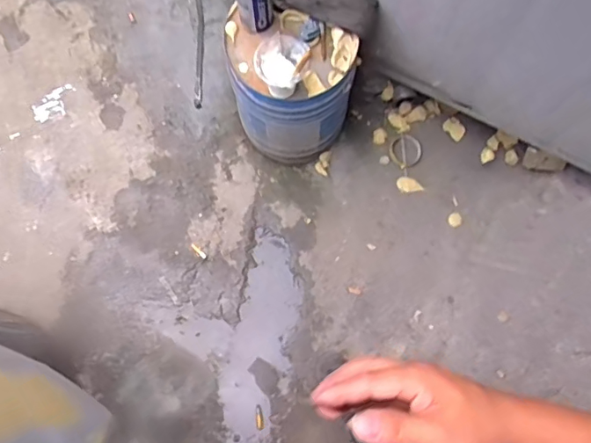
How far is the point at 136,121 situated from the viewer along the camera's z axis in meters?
1.360

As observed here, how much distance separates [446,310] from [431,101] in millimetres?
555

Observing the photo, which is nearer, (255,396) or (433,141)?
(255,396)

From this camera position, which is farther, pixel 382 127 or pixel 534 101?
pixel 382 127

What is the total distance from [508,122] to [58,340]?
1197 millimetres

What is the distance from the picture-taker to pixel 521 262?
4.109 ft

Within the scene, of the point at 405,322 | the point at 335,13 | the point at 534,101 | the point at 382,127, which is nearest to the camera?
the point at 335,13

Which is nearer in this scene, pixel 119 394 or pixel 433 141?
pixel 119 394

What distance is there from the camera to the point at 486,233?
1.304 meters

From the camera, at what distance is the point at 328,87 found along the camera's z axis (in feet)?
3.252

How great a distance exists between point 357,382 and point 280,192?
0.991 meters

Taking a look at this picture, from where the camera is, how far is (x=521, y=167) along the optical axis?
136.9cm

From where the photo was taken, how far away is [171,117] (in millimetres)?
1364

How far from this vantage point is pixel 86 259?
124.4 cm

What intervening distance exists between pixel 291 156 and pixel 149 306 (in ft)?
1.728

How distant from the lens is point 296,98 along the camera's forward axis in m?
1.001

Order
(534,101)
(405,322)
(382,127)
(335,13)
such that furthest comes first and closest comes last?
(382,127) → (405,322) → (534,101) → (335,13)

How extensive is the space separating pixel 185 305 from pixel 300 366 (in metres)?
0.324

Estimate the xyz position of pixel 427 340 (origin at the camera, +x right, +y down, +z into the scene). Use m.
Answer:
(0.331, 0.304, 1.243)

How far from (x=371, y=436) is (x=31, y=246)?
118.0 cm

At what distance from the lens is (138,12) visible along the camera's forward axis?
1439mm

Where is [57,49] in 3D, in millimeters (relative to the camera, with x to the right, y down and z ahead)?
(-653, -463, 1410)

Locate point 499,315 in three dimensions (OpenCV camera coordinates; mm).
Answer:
(498, 235, 1221)
